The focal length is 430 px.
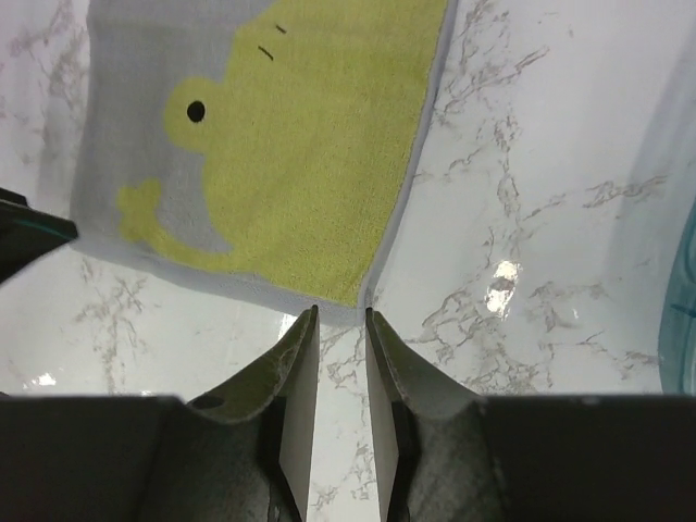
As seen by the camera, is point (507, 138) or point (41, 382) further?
point (41, 382)

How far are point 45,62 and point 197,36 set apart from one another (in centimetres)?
13.3

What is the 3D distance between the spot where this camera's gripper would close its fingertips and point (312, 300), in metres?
0.133

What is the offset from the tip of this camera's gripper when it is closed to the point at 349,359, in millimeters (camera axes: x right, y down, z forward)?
(4, 43, 130)

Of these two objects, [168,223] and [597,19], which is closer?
[597,19]

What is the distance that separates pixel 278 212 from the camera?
10.91 inches

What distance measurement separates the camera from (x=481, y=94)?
0.239 metres

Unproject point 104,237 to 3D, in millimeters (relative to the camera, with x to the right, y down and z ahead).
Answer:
(-183, -19, 321)

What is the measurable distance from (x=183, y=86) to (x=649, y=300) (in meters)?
0.315

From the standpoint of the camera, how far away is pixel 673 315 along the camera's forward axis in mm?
164

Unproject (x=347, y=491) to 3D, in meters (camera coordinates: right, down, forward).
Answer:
(0.001, 0.158, 0.292)

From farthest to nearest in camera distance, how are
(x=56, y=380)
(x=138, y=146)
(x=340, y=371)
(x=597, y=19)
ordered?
(x=56, y=380)
(x=138, y=146)
(x=340, y=371)
(x=597, y=19)

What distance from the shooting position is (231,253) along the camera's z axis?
0.958 ft

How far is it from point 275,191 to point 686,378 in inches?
8.97

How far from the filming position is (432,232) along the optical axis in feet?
0.838

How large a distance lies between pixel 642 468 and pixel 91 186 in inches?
14.43

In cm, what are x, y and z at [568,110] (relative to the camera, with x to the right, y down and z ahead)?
(12.0, -8.2, 22.8)

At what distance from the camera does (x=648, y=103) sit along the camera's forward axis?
218 mm

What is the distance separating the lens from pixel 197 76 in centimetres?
28.5

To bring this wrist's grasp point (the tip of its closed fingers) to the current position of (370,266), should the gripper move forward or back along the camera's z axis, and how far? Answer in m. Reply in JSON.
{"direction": "forward", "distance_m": 0.118}

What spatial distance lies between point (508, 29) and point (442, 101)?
0.165ft

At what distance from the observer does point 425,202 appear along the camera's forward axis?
0.834 feet

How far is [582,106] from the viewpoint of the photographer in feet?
0.741

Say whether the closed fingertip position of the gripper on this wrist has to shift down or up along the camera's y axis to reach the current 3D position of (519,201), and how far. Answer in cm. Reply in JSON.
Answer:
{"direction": "up", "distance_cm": 5.5}

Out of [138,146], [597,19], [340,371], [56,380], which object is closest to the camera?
[597,19]

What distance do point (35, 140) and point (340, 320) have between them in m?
0.279

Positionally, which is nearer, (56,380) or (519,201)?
(519,201)
